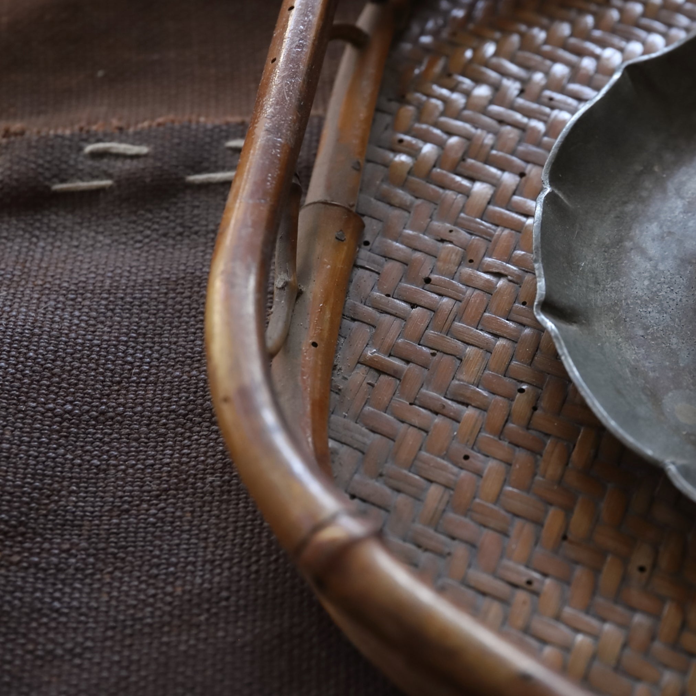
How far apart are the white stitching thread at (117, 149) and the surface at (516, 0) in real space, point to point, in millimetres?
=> approx. 72 millimetres
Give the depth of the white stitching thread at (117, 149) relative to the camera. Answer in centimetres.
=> approx. 21.2 centimetres
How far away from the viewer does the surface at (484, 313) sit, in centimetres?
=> approx. 17.5 centimetres
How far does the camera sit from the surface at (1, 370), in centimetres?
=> approx. 18.7 centimetres
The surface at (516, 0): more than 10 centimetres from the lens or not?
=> yes
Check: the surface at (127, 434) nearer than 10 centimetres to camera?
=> no
